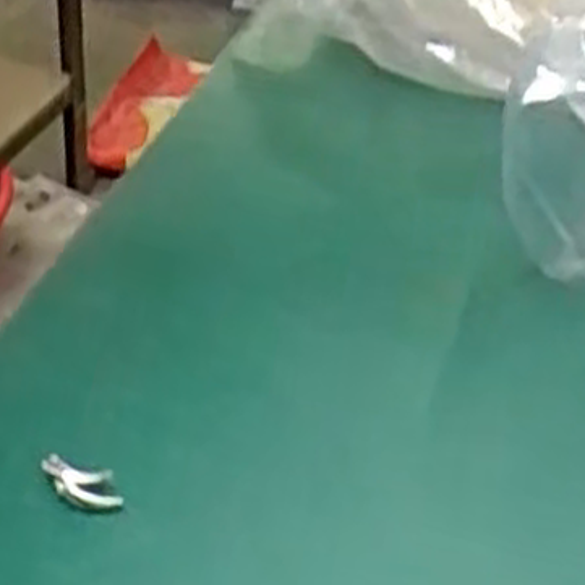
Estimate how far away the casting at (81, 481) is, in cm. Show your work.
Edges: (44, 474), (123, 498)
Actual size ≈ 2.6 cm
Size in the image = sqrt((123 - 44)^2 + (498 - 474)^2) = 83 px
Focal length ≈ 1280 px
Distance = focal length * actual size / size in the image = 1280 * 2.6 / 83 = 40.1 cm
